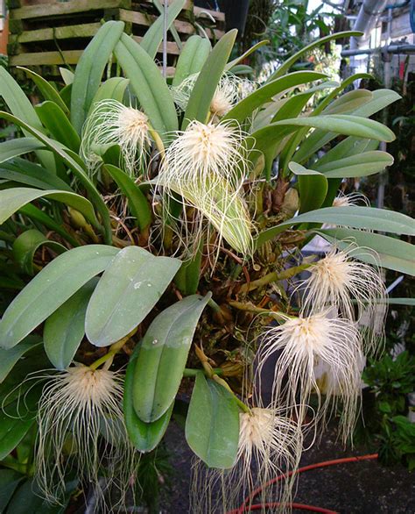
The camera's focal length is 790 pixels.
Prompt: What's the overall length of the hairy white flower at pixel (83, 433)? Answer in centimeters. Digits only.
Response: 19.7

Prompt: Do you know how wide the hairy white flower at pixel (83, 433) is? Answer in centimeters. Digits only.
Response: 11.8

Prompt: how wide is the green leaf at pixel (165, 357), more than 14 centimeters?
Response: No.

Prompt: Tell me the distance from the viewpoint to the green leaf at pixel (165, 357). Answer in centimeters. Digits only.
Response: 93.9

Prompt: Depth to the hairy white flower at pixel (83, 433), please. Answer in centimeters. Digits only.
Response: 110.7

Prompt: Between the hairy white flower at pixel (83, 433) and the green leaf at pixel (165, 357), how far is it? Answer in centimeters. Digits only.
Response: 24.4

